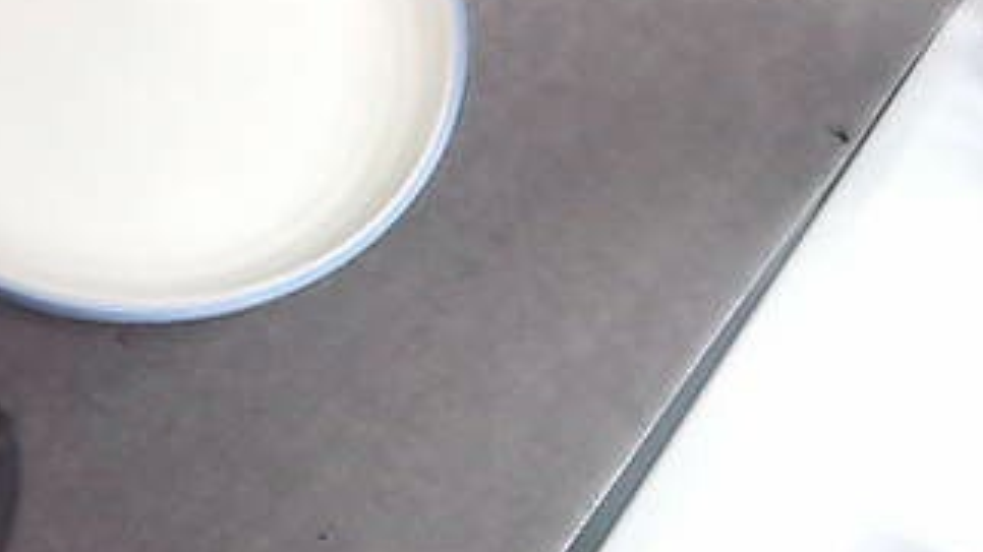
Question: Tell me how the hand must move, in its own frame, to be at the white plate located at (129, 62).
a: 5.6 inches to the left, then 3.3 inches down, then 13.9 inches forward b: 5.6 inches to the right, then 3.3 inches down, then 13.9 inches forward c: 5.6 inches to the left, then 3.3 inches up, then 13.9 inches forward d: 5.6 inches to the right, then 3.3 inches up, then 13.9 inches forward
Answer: a

